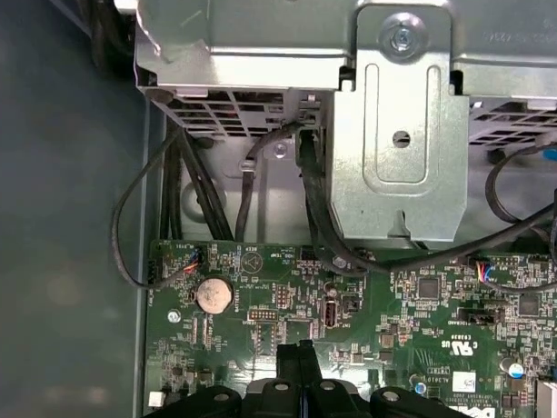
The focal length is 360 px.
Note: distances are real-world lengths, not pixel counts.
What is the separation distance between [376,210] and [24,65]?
0.401ft

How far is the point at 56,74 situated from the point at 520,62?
0.538 feet

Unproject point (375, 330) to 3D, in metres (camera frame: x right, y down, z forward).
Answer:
(0.056, 0.070, 0.207)

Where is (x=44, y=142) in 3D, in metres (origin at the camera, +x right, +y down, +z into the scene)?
(-0.078, -0.022, 0.119)

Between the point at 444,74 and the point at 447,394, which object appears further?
the point at 447,394

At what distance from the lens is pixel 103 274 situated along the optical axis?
16.2 centimetres

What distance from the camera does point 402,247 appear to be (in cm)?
21.5

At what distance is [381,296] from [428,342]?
1.49 inches

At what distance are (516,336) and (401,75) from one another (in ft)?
0.562

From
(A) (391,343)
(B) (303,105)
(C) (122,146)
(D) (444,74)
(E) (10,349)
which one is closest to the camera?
(E) (10,349)

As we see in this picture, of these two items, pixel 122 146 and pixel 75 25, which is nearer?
pixel 75 25

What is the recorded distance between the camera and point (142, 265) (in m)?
0.202

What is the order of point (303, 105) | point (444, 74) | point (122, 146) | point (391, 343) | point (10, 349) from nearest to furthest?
1. point (10, 349)
2. point (444, 74)
3. point (303, 105)
4. point (122, 146)
5. point (391, 343)

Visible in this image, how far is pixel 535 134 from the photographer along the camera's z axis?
0.185 meters

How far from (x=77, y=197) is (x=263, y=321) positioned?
120 millimetres

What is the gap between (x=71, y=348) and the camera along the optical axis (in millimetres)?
139

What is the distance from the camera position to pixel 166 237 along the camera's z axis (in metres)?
0.218

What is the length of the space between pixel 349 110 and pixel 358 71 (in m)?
0.014

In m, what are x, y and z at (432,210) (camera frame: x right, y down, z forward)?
(0.054, 0.001, 0.127)

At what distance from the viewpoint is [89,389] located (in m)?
0.153

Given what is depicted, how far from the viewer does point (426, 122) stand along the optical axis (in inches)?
5.02

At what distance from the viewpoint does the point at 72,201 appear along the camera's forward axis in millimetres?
136

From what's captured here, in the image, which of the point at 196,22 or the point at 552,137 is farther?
the point at 552,137
